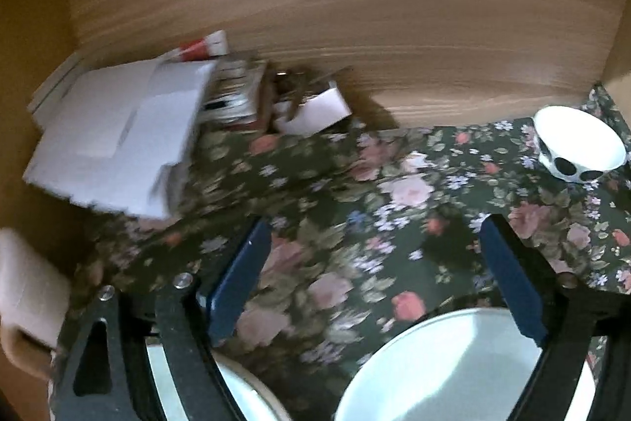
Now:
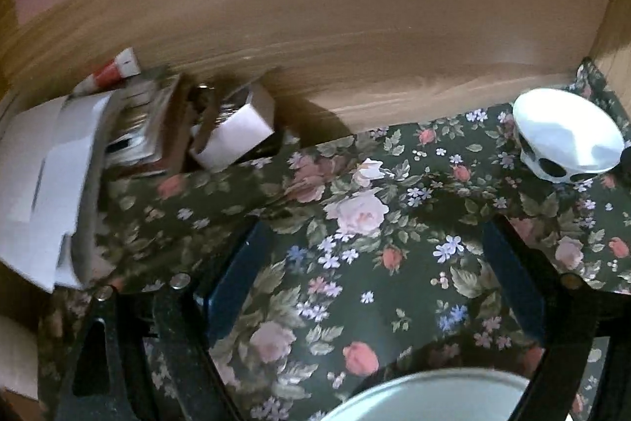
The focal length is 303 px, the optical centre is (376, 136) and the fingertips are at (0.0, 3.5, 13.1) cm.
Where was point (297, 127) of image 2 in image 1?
[361, 116]
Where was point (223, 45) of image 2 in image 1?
[307, 41]
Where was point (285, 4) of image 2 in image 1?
[365, 16]
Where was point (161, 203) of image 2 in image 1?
[250, 157]
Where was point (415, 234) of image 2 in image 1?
[454, 209]
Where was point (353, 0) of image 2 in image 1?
[418, 20]
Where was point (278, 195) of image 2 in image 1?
[344, 168]
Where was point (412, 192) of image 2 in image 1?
[451, 178]
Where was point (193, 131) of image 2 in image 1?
[277, 106]
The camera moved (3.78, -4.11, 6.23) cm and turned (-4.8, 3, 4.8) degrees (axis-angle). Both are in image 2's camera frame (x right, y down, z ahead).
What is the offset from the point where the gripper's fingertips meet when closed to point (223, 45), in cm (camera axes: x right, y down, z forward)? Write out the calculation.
In image 1: (307, 41)
Lens distortion: too large to triangulate
Estimated depth ≈ 24.0 cm
Right of the camera ≈ -13.8 cm
Down from the camera ≈ -8.2 cm
Offset = (right, down, depth) - fingertips = (-13.8, -8.2, 24.0) - (0.0, 3.5, 13.1) = (-13.8, -11.7, 10.9) cm
Between the fingers? no
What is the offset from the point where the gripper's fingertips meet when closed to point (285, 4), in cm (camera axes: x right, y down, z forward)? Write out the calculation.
In image 1: (365, 16)
Lens distortion: too large to triangulate
Estimated depth ≈ 23.2 cm
Right of the camera ≈ -7.7 cm
Down from the camera ≈ -11.2 cm
Offset = (right, down, depth) - fingertips = (-7.7, -11.2, 23.2) - (0.0, 3.5, 13.1) = (-7.7, -14.7, 10.1) cm
Between the fingers? no
